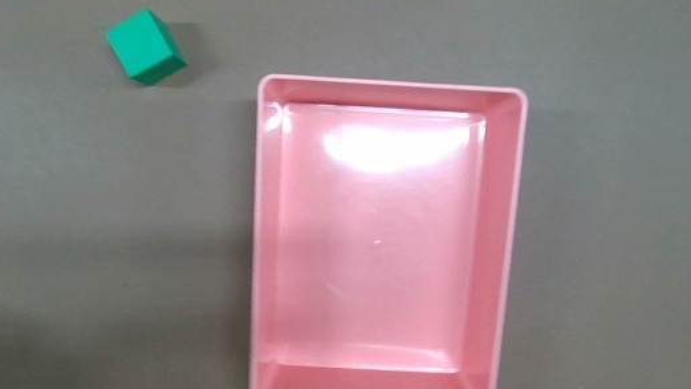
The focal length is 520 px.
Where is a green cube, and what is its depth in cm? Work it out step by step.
Location: (149, 53)
Edge pixels: (120, 62), (170, 34)
Apparent size = √((170 − 120)² + (62 − 34)²) = 57 px
Actual size ≈ 5.6 cm
Distance from the camera = focal length × actual size ÷ apparent size = 520 × 5.6 ÷ 57 = 51.1 cm
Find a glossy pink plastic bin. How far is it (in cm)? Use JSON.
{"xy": [387, 179], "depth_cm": 56.6}
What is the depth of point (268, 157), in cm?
49.9
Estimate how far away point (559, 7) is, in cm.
53.2
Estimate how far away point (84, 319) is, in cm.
59.7
